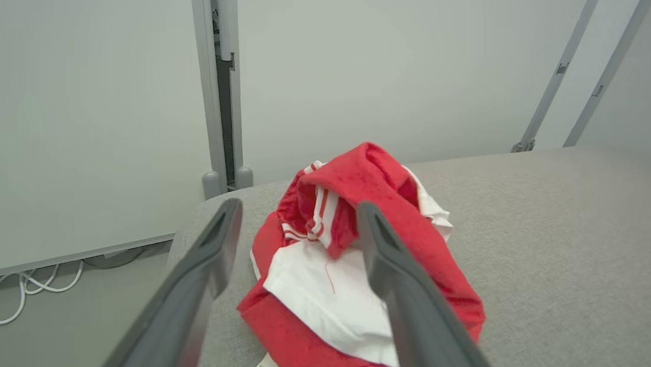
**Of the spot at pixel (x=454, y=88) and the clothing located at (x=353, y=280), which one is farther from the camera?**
The spot at pixel (x=454, y=88) lies farther out.

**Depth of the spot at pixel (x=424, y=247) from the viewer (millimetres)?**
The spot at pixel (x=424, y=247) sits about 202 mm away.

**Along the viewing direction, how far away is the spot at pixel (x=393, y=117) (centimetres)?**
I'd estimate 82.1 cm.

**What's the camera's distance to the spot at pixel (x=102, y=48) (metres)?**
0.459 m, roughly.

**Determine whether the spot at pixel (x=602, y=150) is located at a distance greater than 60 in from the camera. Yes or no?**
no

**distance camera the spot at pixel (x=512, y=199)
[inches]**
17.6 in, roughly.

